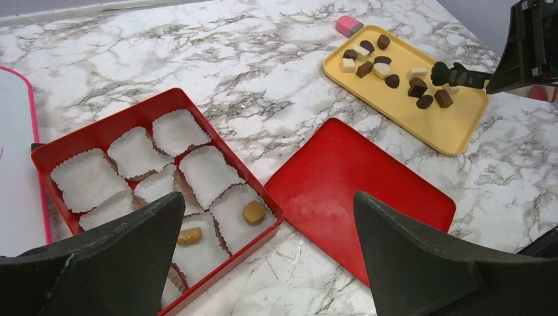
[request] From the camera's view, to which side is the red lid @ column 339, row 166 displaced from the gripper, right or left?
[reply] right
[request] If a tag for the gripper must sit beside it facing the red lid @ column 339, row 166, should it go on the gripper's left or right side?
[reply] right
